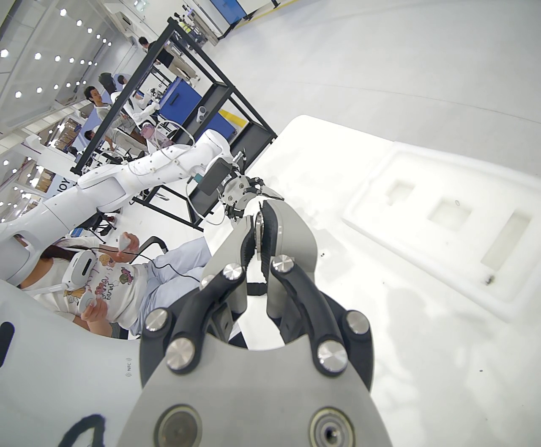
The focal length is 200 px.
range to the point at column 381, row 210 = 15.5 inches.
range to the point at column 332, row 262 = 17.6 inches.
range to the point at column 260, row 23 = 142.4 inches.
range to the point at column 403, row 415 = 10.7 inches.
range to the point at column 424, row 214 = 13.6 inches.
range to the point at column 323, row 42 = 77.1 inches.
